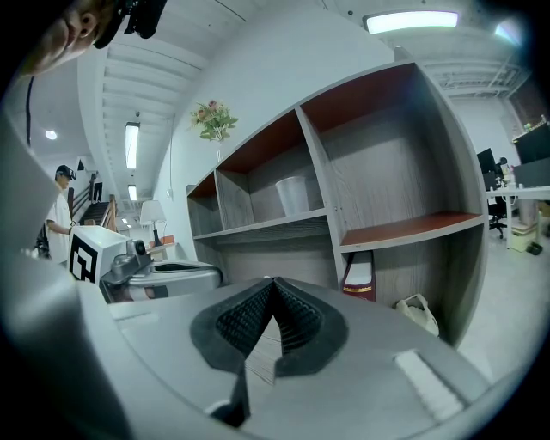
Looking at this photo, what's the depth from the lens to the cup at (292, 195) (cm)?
Depth: 26.3cm.
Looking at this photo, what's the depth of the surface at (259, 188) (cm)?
Depth: 45.3cm.
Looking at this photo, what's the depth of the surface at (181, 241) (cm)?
Depth: 113.9cm.
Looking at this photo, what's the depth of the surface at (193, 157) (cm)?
Depth: 84.3cm.
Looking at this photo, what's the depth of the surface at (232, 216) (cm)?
Depth: 40.9cm.
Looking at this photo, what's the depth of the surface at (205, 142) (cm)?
Depth: 72.5cm.
